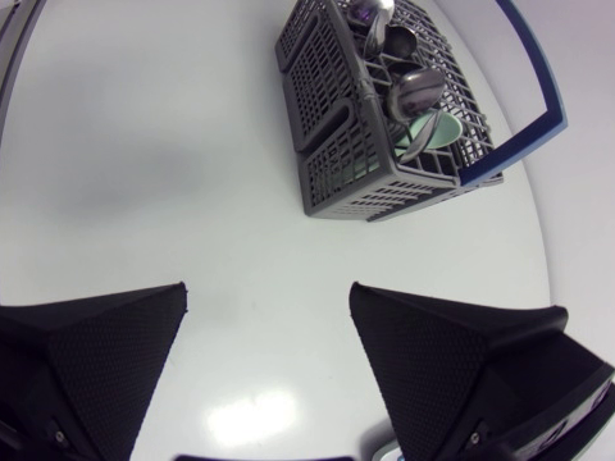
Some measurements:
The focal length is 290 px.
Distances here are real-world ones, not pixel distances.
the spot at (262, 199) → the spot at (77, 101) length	0.199 m.
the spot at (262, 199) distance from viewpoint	0.243 m.
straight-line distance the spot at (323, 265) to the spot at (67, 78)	0.309 m.
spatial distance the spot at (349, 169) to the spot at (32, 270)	0.253 m.
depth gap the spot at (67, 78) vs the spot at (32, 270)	0.031 m.
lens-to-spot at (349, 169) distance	0.193 m.
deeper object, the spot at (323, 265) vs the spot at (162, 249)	The spot at (323, 265).
